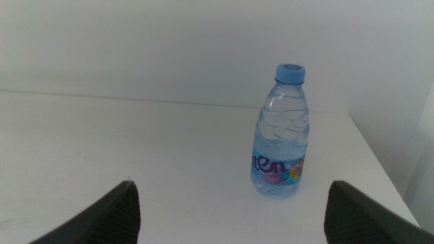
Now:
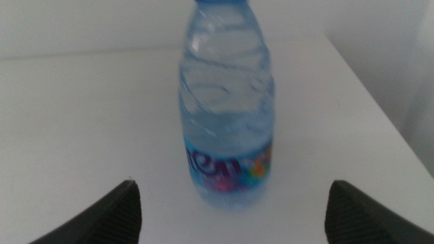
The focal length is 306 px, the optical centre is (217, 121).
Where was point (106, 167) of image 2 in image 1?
[195, 166]
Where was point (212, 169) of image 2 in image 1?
[268, 167]
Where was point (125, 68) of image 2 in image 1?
[202, 112]
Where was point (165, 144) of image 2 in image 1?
[232, 160]
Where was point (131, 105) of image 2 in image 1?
[208, 135]
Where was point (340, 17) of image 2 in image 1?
[359, 102]
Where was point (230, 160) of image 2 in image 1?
[279, 163]
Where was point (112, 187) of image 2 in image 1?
[200, 176]
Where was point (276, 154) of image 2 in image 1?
[304, 177]
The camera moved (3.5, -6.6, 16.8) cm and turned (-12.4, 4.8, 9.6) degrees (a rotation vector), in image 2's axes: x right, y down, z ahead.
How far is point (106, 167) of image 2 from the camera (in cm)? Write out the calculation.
In image 1: (195, 166)
Lens distortion: small
With the camera's turn undone = (195, 166) rotated by (12.4, -4.8, -9.6) degrees = (172, 105)
Parallax in x = 172 - 106 = 66 px
Pixels from centre = 172 - 217 = -45 px
Depth = (focal length * move right - pixels from centre * move ahead) / parallax = (306 * 3.5 - (-45) * 16.8) / 66 = (1071 - (-756)) / 66 = 1827 / 66 = 27.7 cm
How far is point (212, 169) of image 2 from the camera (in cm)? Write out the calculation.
In image 1: (268, 167)
Lens distortion: small
With the camera's turn undone = (268, 167) rotated by (12.4, -4.8, -9.6) degrees = (243, 94)
Parallax in y = 94 - 169 = -75 px
Pixels from centre = 94 - 121 = -27 px
Depth = (focal length * move down - pixels from centre * move ahead) / parallax = (306 * (-6.6) - (-27) * 16.8) / (-75) = (-2019.6 - (-453.6)) / (-75) = -1566 / (-75) = 20.9 cm
